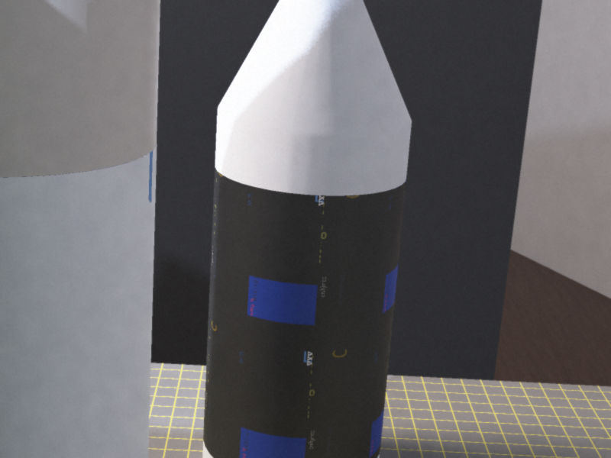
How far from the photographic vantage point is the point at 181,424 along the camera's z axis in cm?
44.6

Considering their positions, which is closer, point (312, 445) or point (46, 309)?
point (46, 309)

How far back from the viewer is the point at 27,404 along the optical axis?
0.243m

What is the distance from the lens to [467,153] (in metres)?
0.803

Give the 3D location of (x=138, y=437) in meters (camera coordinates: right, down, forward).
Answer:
(-0.042, 0.053, 0.274)

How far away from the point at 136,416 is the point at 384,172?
0.414 ft

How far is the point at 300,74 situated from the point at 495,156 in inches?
18.92

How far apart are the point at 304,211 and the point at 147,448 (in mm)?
98

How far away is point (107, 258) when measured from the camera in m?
0.246

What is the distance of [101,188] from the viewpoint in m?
0.239

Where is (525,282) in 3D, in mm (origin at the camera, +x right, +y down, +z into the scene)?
(679, 166, 3351)

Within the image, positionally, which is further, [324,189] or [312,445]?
[312,445]

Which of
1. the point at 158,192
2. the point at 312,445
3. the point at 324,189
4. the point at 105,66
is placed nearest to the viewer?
the point at 105,66

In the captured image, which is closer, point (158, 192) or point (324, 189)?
point (324, 189)

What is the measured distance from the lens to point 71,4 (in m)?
0.222

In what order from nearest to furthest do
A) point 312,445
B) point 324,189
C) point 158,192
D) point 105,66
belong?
1. point 105,66
2. point 324,189
3. point 312,445
4. point 158,192

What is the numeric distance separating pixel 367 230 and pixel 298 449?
80mm

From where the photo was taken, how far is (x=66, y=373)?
0.246m

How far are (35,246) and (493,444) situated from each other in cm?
26.7

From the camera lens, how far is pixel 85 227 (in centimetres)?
23.9

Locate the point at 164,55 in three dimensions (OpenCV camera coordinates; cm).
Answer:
(-10.1, -12.4, 77.6)

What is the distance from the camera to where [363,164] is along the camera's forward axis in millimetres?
348

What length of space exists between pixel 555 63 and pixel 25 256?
10.889ft
